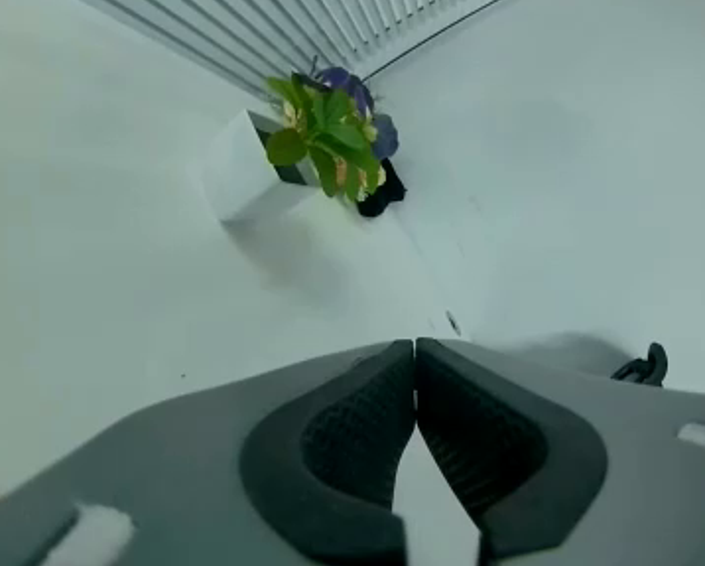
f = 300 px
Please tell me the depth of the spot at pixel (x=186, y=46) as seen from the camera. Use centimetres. That's 26.1 centimetres.
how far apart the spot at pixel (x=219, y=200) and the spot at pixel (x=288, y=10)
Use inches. The distance is about 11.0 inches.
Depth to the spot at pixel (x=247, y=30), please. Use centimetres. The depth is 28.1 centimetres.
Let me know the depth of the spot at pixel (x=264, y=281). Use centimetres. Its depth is about 24.7 centimetres.
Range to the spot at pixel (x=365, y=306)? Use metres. Around 0.375 metres.
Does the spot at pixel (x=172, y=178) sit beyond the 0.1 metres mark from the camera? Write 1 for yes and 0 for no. 1
